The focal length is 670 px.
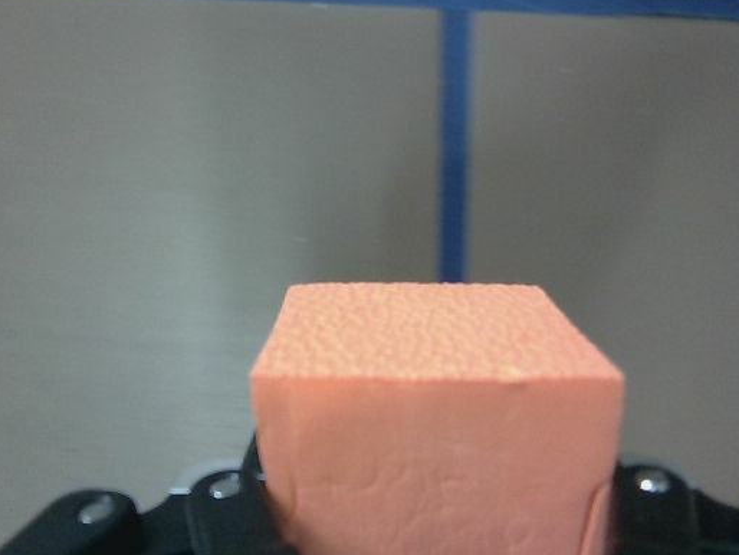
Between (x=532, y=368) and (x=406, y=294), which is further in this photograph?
(x=406, y=294)

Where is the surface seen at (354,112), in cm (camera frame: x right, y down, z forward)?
(-0.5, -5.5, 22.2)

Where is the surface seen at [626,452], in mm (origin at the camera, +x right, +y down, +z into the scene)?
(94, 64, 247)

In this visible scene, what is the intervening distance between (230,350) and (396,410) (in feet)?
0.519

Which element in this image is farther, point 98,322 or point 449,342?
point 98,322

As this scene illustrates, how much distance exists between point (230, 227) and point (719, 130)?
16.6 cm

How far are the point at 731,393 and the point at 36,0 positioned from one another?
274mm

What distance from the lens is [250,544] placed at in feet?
0.308

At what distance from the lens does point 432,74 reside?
8.54 inches

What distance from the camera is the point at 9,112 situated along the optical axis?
232mm

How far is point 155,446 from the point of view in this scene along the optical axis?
26.5cm

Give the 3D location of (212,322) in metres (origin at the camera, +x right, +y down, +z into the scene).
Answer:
(-0.058, 0.017, 0.248)

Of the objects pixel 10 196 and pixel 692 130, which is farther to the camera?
pixel 10 196

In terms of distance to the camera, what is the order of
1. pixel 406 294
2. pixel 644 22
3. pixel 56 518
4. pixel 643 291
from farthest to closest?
1. pixel 643 291
2. pixel 644 22
3. pixel 406 294
4. pixel 56 518

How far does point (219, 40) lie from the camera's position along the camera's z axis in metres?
0.219

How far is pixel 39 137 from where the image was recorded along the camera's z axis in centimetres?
23.3

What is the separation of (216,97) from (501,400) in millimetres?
162

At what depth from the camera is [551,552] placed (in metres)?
0.086

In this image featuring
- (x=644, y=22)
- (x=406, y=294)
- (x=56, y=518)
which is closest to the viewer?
(x=56, y=518)

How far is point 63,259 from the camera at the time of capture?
24.5cm

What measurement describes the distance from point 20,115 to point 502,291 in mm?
185

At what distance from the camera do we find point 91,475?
271 millimetres

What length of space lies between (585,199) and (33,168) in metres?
0.192
